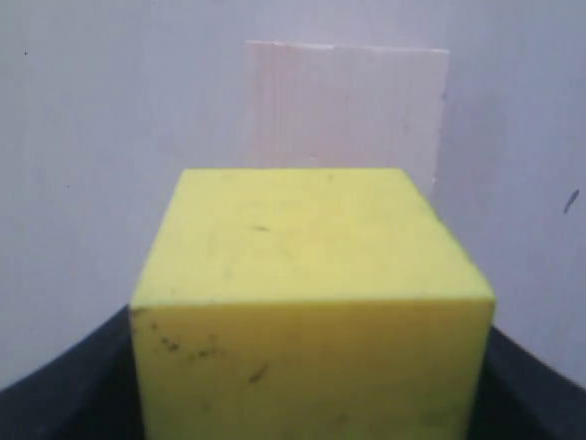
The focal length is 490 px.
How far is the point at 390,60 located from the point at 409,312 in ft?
0.422

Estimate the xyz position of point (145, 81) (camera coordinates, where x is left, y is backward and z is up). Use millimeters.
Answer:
(84, -279, 79)

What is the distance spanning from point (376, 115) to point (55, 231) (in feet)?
0.733

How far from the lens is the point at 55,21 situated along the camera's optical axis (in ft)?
0.916

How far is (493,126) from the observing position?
0.832 ft

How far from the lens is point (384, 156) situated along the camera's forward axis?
0.617ft

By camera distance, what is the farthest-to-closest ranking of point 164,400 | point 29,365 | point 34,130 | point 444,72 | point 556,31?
point 29,365, point 34,130, point 556,31, point 444,72, point 164,400

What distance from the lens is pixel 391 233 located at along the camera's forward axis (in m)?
0.090

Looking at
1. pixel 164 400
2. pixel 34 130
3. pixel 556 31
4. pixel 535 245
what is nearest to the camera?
pixel 164 400

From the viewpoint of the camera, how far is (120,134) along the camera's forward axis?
0.289 metres

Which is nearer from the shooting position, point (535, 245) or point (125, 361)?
point (125, 361)

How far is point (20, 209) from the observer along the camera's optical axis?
311 mm

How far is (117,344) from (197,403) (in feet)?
0.061

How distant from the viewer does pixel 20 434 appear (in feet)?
0.204

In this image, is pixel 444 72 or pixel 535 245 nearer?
pixel 444 72

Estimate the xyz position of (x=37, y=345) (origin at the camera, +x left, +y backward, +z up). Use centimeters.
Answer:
(16.7, -33.3, -8.1)

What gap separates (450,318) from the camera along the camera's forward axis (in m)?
0.075

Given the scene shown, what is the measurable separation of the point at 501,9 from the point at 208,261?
0.227 metres

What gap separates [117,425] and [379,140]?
0.441ft

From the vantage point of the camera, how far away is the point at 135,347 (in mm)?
76

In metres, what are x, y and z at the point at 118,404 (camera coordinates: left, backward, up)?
(0.029, -0.086, -0.031)

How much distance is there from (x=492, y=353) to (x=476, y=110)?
193mm

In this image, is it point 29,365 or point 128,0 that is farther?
point 29,365
